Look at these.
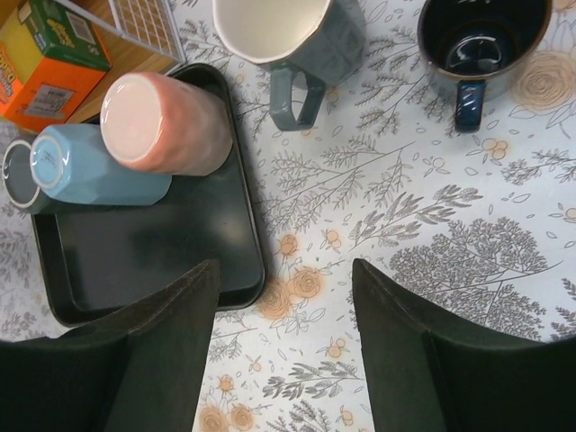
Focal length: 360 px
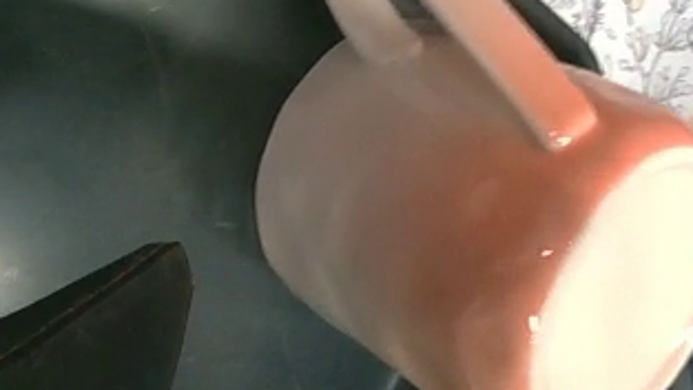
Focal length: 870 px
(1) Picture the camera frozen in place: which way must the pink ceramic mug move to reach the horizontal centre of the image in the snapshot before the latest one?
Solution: right
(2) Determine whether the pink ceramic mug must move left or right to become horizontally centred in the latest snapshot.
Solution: left
